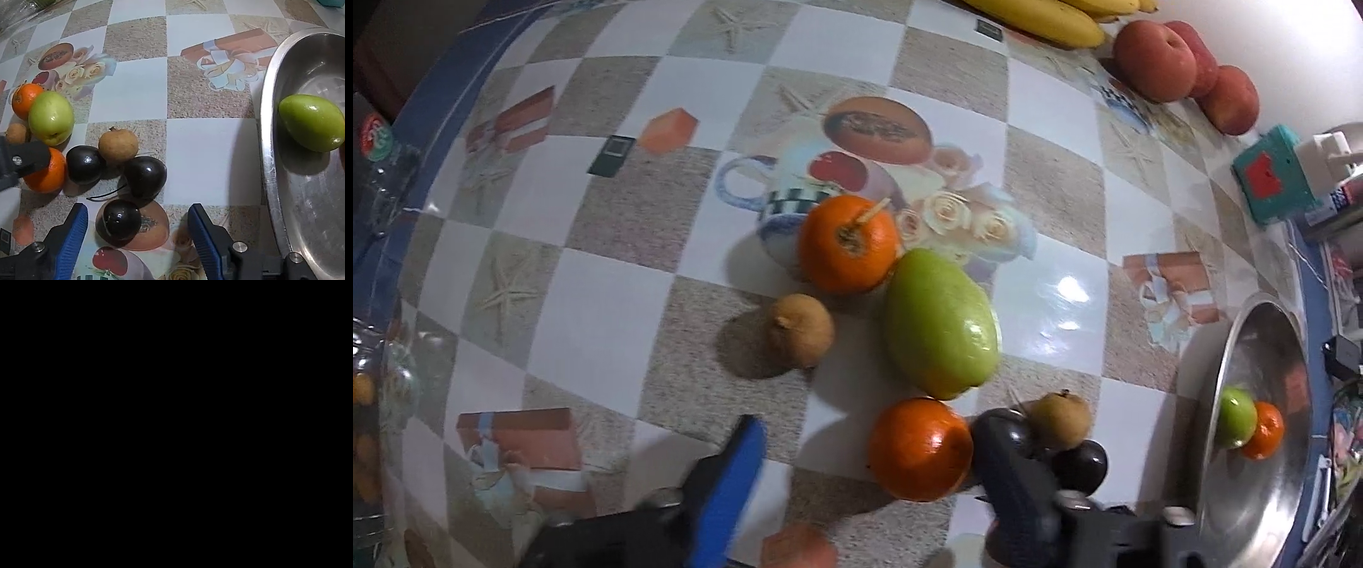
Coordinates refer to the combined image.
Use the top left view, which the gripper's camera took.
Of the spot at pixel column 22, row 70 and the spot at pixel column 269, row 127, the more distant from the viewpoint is the spot at pixel column 22, row 70.
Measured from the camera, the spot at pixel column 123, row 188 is 14 cm away.
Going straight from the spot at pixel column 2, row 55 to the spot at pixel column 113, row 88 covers 25 cm.
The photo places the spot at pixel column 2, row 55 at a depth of 23 cm.
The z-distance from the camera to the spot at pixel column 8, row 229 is 14 cm.
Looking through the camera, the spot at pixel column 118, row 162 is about 13 cm away.
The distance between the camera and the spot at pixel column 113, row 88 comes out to 17 cm.
